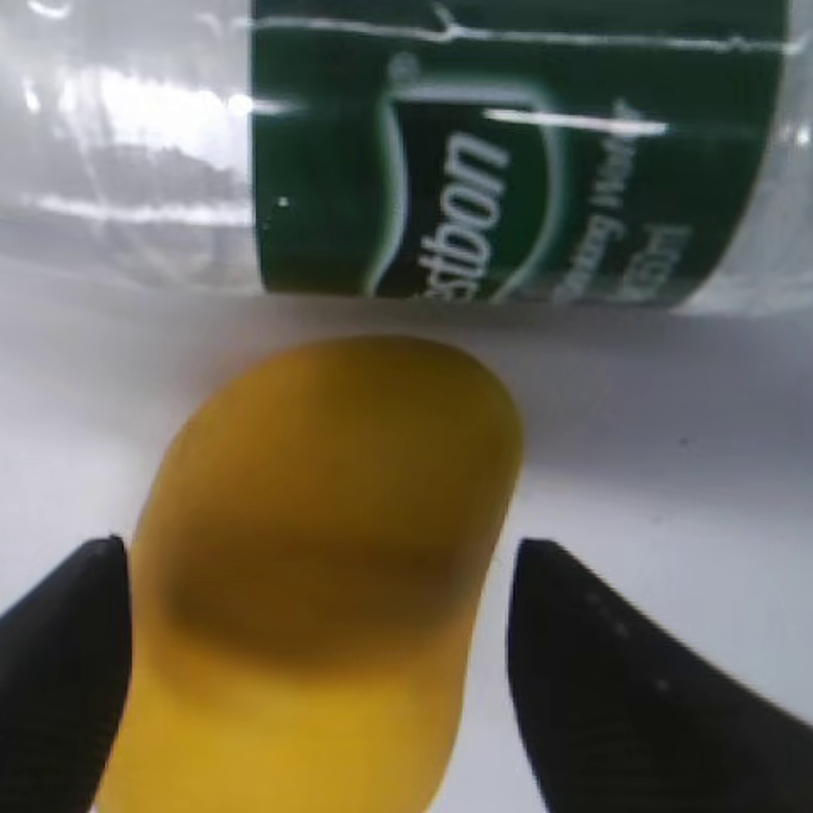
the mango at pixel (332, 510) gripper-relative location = Right by 0 centimeters; up by 0 centimeters; forward by 2 centimeters.
